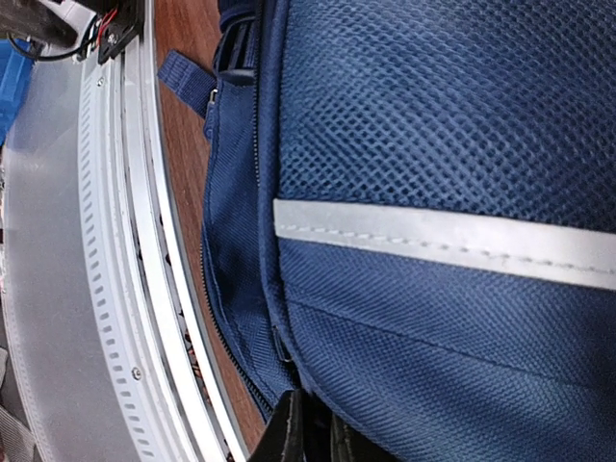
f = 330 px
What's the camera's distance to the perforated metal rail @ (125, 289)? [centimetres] Approximately 21.8 cm.
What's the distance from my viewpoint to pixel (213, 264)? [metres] Approximately 0.124 m.
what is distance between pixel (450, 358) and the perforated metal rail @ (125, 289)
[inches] Approximately 9.3 in.
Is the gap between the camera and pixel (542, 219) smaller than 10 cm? Yes.
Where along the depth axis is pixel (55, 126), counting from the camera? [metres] Approximately 0.313 m.
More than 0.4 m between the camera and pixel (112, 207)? No.
